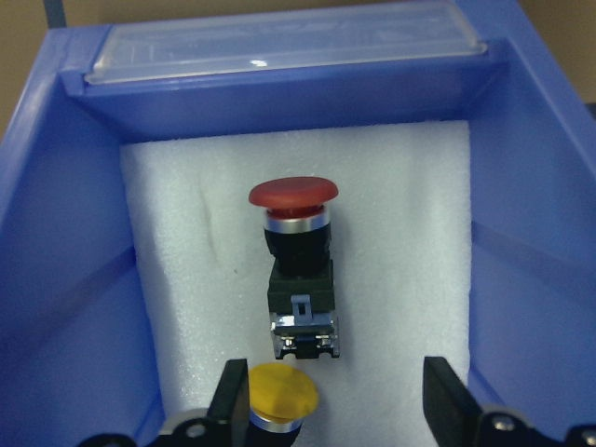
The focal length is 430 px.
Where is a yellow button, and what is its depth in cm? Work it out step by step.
Position in the image: (284, 395)
Opposite edges: (283, 364), (283, 422)
Size in pixels = 422 - 364 = 58 px
Physical size ≈ 2.9 cm
Distance from the camera = focal length · physical size / size in pixels = 430 · 2.9 / 58 = 21.5 cm
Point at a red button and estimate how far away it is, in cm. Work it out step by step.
Position in the image: (292, 196)
Opposite edges: (249, 199), (336, 194)
Size in pixels = √((336 - 249)² + (199 - 194)²) = 87 px
Physical size ≈ 3.7 cm
Distance from the camera = focal length · physical size / size in pixels = 430 · 3.7 / 87 = 18.3 cm
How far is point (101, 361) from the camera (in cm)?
18.1
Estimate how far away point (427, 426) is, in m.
0.12
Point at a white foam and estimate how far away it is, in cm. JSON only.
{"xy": [400, 211], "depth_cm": 21.8}
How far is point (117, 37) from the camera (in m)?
0.18
